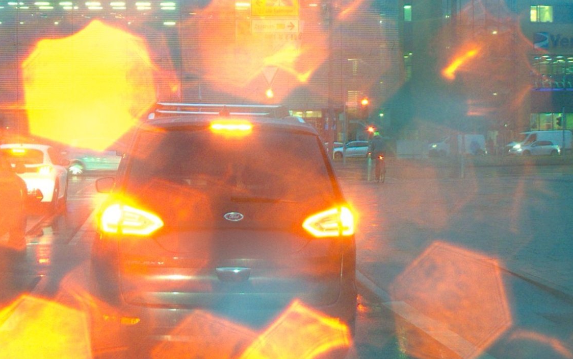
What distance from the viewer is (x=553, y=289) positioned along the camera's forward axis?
357 inches

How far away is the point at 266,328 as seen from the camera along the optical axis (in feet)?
16.5

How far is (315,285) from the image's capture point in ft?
16.8

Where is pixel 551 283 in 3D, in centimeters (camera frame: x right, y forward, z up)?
(287, 925, -107)

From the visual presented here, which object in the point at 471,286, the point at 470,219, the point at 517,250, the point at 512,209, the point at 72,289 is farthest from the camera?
the point at 512,209

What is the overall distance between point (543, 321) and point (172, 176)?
4251mm

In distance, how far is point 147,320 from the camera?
4858 mm

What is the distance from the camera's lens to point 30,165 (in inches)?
698

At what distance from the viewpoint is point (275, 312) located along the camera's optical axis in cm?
506

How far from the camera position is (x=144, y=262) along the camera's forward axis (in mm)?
5032

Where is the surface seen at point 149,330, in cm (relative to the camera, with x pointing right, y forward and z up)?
(-83, 497, -87)

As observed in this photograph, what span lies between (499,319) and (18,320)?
173 inches

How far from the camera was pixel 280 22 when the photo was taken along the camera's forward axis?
1080 inches

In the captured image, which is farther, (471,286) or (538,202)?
(538,202)

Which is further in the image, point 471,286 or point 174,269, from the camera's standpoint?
point 471,286

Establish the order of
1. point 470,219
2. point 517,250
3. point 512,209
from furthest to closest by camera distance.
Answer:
point 512,209
point 470,219
point 517,250

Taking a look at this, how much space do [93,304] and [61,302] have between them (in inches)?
7.7

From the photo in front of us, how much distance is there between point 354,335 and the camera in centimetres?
515

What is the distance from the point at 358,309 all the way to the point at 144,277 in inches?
53.0

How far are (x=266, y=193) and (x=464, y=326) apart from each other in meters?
3.09

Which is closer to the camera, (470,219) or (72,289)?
(72,289)

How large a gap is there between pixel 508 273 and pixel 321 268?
215 inches

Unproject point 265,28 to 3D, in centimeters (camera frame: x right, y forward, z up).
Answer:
(-69, 2736, 481)
